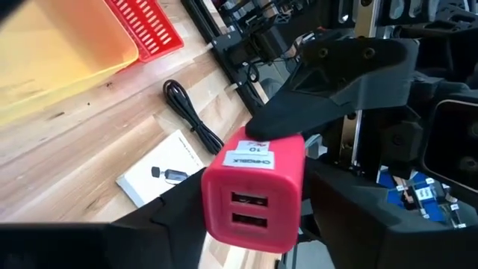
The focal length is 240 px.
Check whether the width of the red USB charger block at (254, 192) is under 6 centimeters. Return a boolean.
true
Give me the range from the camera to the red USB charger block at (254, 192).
77 millimeters
